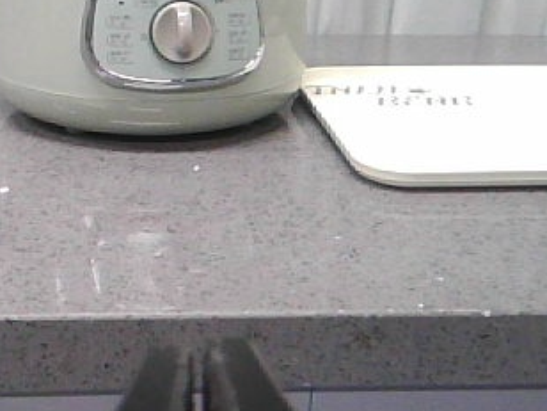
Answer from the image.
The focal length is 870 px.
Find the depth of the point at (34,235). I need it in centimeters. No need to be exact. 47 centimeters
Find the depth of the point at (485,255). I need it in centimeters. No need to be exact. 48 centimeters
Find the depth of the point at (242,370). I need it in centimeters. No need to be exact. 11 centimeters
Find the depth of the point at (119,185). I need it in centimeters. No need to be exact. 54 centimeters
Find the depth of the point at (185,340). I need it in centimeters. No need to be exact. 40 centimeters
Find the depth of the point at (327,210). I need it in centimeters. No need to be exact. 52 centimeters
